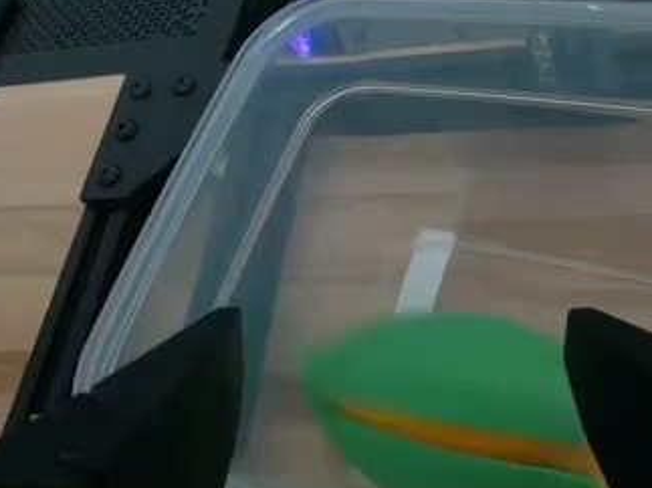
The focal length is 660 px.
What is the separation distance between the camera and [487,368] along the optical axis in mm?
179

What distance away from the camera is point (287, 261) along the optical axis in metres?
0.23

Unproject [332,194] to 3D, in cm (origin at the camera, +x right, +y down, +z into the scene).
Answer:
(0.2, -1.8, 23.7)

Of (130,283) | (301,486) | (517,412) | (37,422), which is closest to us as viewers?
(37,422)

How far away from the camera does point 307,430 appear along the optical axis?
199 millimetres

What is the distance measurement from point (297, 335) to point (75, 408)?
5.73 inches

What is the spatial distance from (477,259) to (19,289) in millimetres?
180

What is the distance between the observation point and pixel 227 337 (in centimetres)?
9.5

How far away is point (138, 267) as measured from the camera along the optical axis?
142mm

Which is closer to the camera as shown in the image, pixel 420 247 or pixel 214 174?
pixel 214 174

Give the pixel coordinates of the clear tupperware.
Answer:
(303, 124)

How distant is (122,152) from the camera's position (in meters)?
0.25

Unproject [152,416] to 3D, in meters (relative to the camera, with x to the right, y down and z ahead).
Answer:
(-0.018, 0.018, 0.070)

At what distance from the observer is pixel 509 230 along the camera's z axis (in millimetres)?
208

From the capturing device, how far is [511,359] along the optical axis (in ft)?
0.59

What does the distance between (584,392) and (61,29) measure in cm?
64.8

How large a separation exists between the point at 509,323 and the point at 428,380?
31mm

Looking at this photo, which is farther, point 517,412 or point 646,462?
point 517,412
